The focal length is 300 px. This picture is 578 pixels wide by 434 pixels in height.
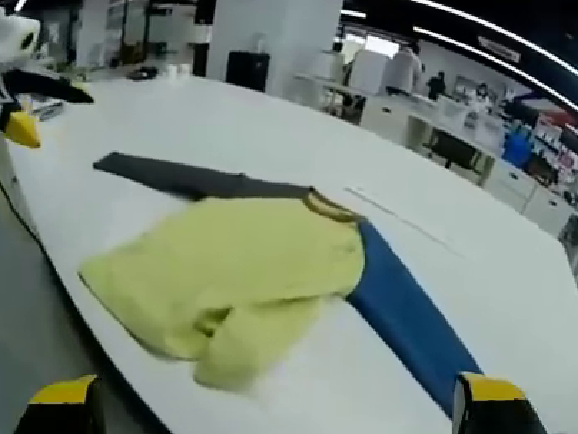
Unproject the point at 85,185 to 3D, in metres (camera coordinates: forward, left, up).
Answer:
(0.497, 0.397, 0.072)

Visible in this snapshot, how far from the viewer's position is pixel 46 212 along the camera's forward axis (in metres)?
0.406

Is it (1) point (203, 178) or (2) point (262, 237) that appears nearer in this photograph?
(2) point (262, 237)

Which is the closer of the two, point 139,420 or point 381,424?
point 139,420

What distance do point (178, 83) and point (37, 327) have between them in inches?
58.36

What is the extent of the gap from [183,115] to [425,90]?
6.056 metres

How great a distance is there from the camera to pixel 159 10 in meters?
4.747

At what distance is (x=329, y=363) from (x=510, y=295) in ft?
1.434

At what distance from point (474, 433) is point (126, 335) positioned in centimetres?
32.2

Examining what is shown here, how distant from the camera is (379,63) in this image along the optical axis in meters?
2.297

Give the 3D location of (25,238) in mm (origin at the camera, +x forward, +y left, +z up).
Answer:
(346, 418, -20)

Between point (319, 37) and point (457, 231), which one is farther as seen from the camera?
point (319, 37)

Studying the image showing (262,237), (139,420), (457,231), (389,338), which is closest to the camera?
(139,420)

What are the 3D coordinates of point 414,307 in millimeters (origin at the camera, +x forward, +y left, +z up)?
(397, -182, -126)

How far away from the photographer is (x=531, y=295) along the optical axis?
49.1cm

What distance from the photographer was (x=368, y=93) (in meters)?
2.423

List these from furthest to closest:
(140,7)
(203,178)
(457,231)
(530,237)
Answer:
1. (140,7)
2. (530,237)
3. (457,231)
4. (203,178)

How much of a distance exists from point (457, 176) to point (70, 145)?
1263 mm

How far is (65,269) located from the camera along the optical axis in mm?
321

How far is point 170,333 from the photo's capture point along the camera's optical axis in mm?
277

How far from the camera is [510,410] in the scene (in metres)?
0.061

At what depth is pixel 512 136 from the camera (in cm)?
190.5

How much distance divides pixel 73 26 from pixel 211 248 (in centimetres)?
652.2
